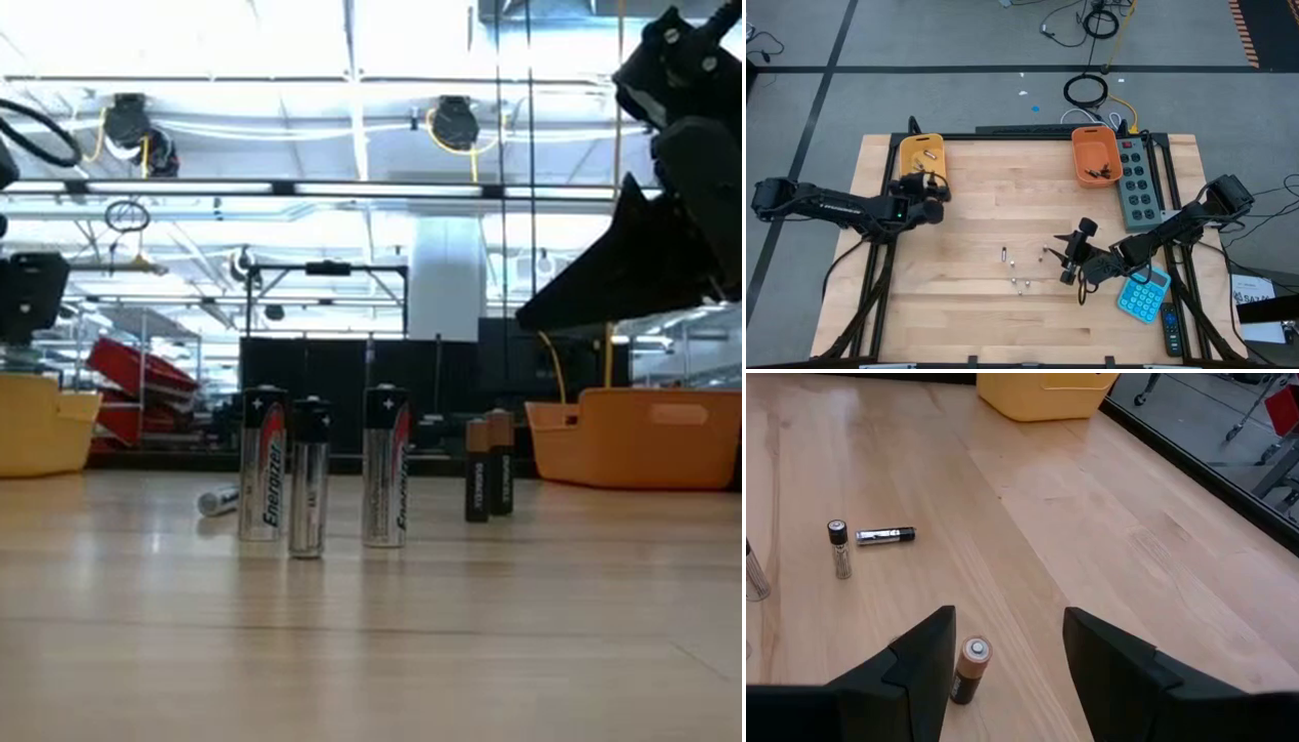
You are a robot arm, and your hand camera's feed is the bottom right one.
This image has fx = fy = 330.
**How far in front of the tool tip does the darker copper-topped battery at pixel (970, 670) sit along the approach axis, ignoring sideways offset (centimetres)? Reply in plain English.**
Moving straight along its axis, the tool tip reaches the level of the darker copper-topped battery at pixel (970, 670) after 2.8 centimetres.

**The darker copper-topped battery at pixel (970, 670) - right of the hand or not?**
No

